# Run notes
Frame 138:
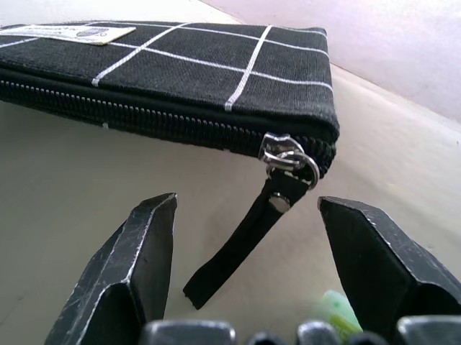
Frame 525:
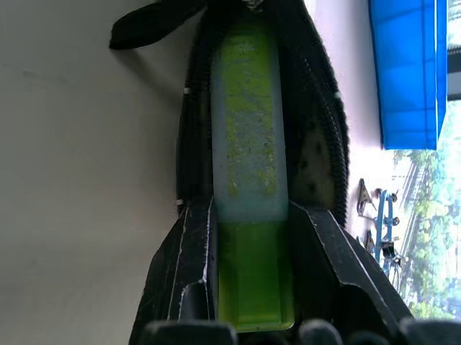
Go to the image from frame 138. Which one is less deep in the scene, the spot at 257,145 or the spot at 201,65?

the spot at 257,145

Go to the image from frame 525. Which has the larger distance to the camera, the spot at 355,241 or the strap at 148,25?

the strap at 148,25

